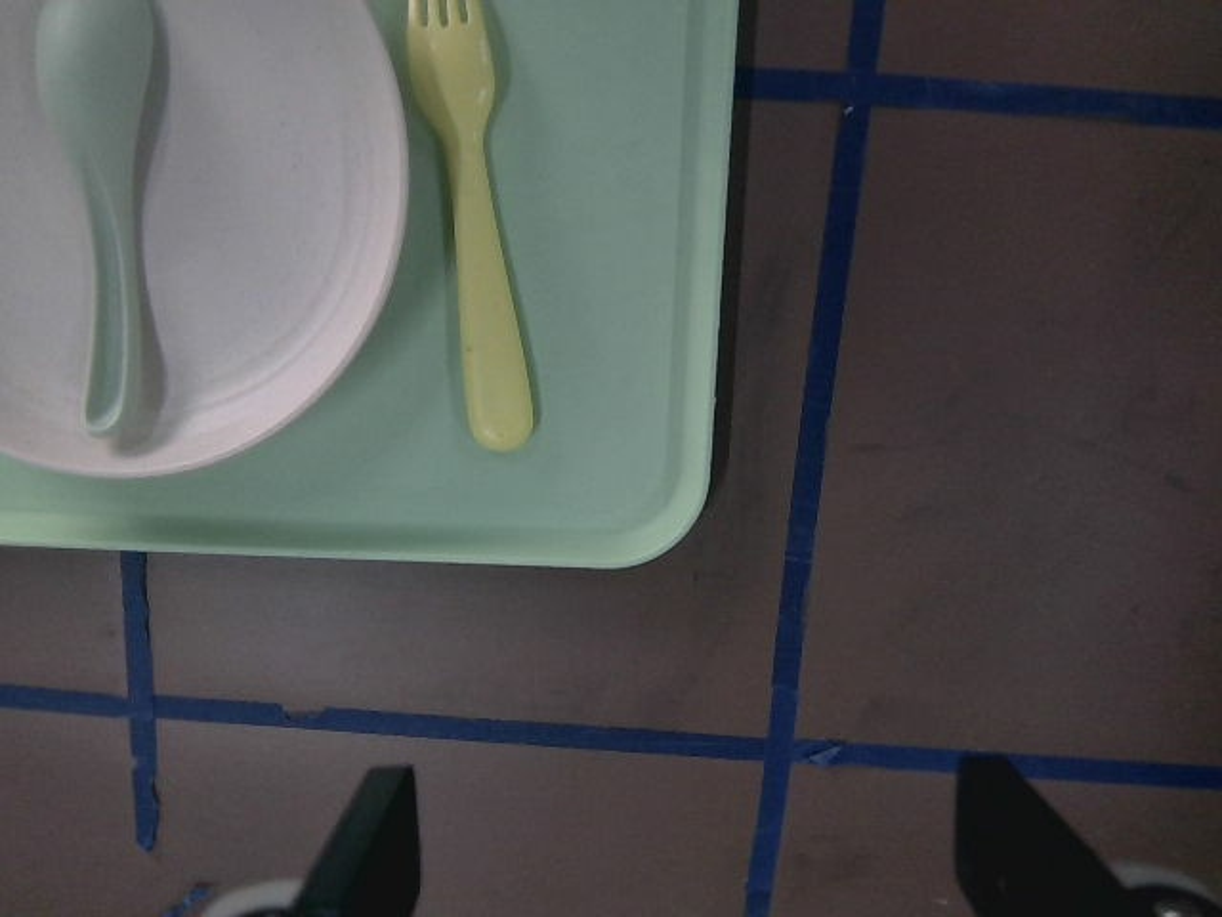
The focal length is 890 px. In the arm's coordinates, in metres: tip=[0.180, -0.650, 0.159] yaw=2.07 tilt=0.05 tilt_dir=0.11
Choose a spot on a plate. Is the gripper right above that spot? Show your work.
Plate: pixel (273, 157)
Spot straight below the gripper: (659, 556)
Error right in the image ≈ -0.121 m
Error up in the image ≈ 0.139 m
Image right, in the arm's axes = (cos(yaw), sin(yaw)) = (cos(2.07), sin(2.07)) = (-0.479, 0.878)
Image up, in the arm's axes = (-sin(yaw), cos(yaw)) = (-0.878, -0.479)
Move = error right × image right + error up × image up = -0.121 × (-0.479, 0.878) + 0.139 × (-0.878, -0.479) = (-0.064, -0.173) m
Goal = tip + move = (0.180, -0.650) + (-0.064, -0.173) = (0.116, -0.823) m
Length of the move = √((-0.064)² + (-0.173)²) = 0.184 m
Lined up (within 0.02 m)? 0.184 ≥ 0.02, so no
